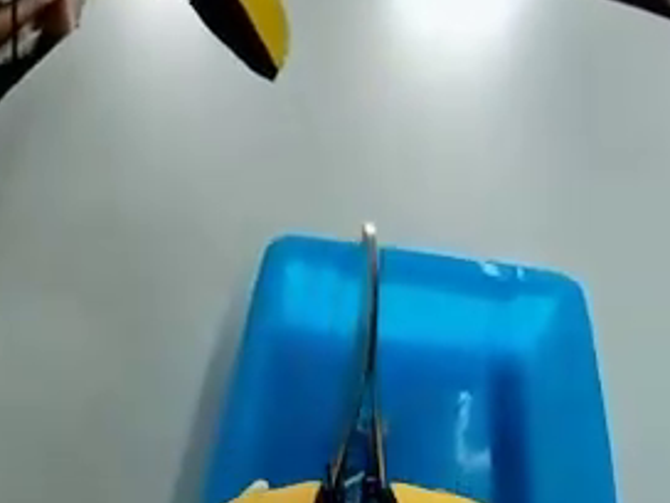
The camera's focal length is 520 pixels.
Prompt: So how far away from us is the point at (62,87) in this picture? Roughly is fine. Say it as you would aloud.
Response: Thirty-five centimetres.

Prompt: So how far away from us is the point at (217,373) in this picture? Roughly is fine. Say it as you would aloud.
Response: Twenty-one centimetres.

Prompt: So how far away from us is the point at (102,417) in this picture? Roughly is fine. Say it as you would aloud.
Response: Nineteen centimetres.

